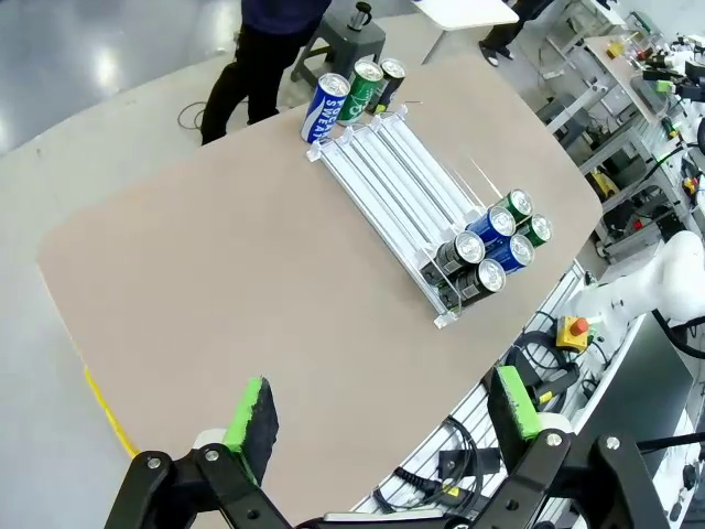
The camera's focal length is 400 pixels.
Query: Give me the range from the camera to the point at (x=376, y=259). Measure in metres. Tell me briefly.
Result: From the lens, the point at (x=376, y=259) is about 0.656m away.
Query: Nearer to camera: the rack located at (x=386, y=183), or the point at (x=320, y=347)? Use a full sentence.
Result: Of the rack located at (x=386, y=183) and the point at (x=320, y=347), nearest the camera position is the point at (x=320, y=347).
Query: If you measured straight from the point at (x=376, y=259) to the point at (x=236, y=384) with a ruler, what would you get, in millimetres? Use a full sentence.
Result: As the crow flies, the point at (x=376, y=259) to the point at (x=236, y=384) is 298mm.
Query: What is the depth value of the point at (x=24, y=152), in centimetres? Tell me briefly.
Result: The point at (x=24, y=152) appears at a camera distance of 131.5cm.
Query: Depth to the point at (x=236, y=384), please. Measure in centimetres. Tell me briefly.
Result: The point at (x=236, y=384) sits 51.9cm from the camera.
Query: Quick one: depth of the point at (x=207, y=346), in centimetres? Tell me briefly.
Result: The point at (x=207, y=346) sits 52.3cm from the camera.
